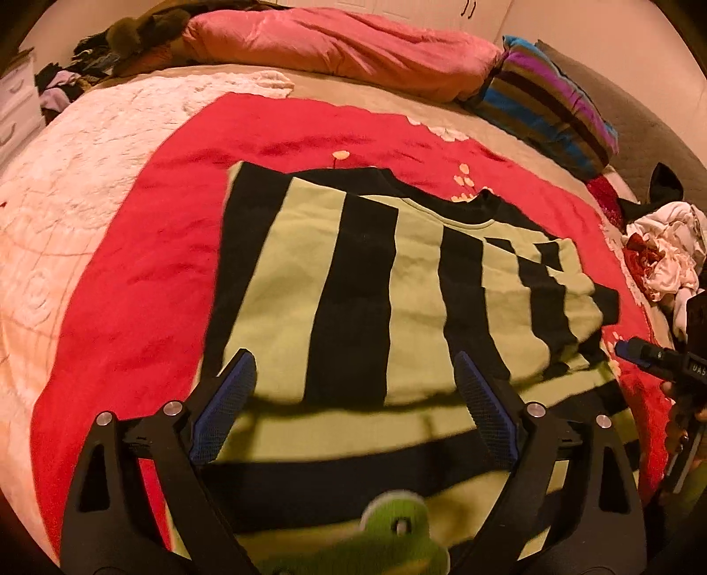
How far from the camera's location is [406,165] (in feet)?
0.97

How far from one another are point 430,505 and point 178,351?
6.84 inches

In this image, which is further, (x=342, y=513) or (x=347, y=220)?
(x=347, y=220)

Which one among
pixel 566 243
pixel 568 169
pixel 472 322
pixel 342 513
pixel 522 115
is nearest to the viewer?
pixel 342 513

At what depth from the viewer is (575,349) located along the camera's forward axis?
19.3 cm

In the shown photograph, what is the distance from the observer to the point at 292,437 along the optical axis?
0.12 meters

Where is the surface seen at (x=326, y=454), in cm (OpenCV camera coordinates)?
(-1.4, 8.7, 11.8)

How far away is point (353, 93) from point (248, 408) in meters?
0.58

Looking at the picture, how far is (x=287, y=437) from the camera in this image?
11.9 cm

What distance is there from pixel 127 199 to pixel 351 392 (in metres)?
0.25

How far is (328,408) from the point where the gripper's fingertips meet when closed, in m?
0.03

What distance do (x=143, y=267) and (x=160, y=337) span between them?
0.06m

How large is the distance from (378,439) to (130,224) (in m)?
0.24

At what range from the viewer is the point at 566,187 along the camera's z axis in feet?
1.82

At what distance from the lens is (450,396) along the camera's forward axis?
0.15 metres

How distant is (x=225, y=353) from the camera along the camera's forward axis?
0.12 m

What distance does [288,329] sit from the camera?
0.443 ft

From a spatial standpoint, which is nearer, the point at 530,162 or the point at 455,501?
the point at 455,501

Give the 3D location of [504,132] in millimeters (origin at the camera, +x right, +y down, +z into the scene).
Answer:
(460, -455, 645)

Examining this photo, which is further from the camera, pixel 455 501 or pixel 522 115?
pixel 522 115

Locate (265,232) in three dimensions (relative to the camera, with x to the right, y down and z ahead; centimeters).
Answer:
(-5.4, -3.1, 16.0)

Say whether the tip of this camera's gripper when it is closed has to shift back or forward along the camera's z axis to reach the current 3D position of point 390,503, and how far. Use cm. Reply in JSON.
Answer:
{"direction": "back", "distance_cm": 2.1}

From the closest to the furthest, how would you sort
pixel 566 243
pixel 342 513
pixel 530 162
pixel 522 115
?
pixel 342 513 → pixel 566 243 → pixel 530 162 → pixel 522 115

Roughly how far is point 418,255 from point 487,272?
0.227ft

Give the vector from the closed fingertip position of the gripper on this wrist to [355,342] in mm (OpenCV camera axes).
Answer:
(1, -3, 12)

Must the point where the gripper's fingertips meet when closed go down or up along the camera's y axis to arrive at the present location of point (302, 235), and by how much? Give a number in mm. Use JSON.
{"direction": "up", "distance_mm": 64}

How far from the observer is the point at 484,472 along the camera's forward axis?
12.8 centimetres
